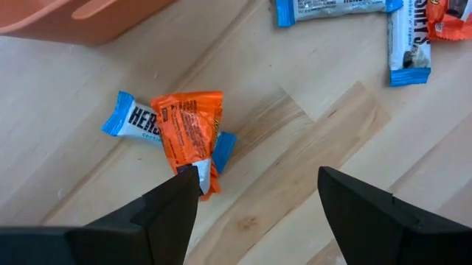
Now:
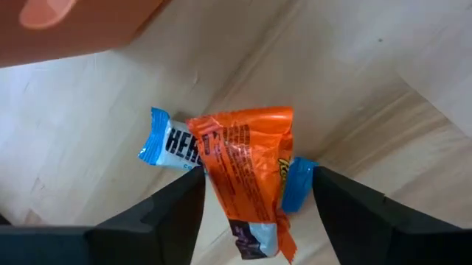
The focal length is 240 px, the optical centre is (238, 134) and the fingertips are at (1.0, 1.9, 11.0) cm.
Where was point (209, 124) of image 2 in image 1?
[169, 100]
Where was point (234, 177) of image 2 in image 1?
[185, 132]
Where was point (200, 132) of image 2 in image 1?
[160, 107]
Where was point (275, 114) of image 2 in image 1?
[212, 94]
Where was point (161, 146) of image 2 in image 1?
[124, 120]
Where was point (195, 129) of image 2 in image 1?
[157, 104]
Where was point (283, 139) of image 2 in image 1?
[216, 108]
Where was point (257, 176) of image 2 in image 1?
[201, 128]
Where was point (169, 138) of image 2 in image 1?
[133, 114]
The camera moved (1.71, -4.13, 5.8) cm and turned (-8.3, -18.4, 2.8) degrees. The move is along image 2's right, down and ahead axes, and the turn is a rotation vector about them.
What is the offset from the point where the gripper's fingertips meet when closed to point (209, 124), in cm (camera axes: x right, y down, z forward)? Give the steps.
Match in image 1: (169, 100)
Lens distortion: small
Corrected for the turn = (169, 100) rotated by (8.3, 18.4, -2.8) degrees = (245, 67)
Shift in y = 67 - 124 = -57 px
Pixels from centre = 67 - 134 = -67 px
Depth = (focal length * move down - pixels from centre * move ahead) / shift = (240 * (-4.13) - (-67) * 5.8) / (-57) = (-991.2 - (-388.6)) / (-57) = -602.6 / (-57) = 10.6 cm
Right of the camera = (x - centre x) * depth / focal length = (209 - 238) * 10.6 / 240 = -1.3 cm
Down from the camera = (y - centre y) * depth / focal length = (124 - 134) * 10.6 / 240 = -0.4 cm
From the fingertips = (right, down, depth) - fingertips = (-1.3, -0.4, 10.6) - (1.0, 1.9, 11.0) = (-2.3, -2.3, -0.4) cm
Would closing now pinch that exact spot? no
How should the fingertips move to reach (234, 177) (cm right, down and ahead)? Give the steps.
Match in image 1: (185, 132)
Lens distortion: small
Corrected for the turn = (185, 132) rotated by (8.3, 18.4, -2.8) degrees = (262, 98)
Shift in y = 98 - 177 = -79 px
Pixels from centre = 98 - 134 = -36 px
Depth = (focal length * move down - pixels from centre * move ahead) / shift = (240 * (-4.13) - (-36) * 5.8) / (-79) = (-991.2 - (-208.8)) / (-79) = -782.4 / (-79) = 9.9 cm
Right of the camera = (x - centre x) * depth / focal length = (234 - 238) * 9.9 / 240 = -0.2 cm
Down from the camera = (y - centre y) * depth / focal length = (177 - 134) * 9.9 / 240 = 1.8 cm
From the fingertips = (right, down, depth) - fingertips = (-0.2, 1.8, 9.9) - (1.0, 1.9, 11.0) = (-1.2, -0.1, -1.1) cm
Would closing now pinch that exact spot? yes
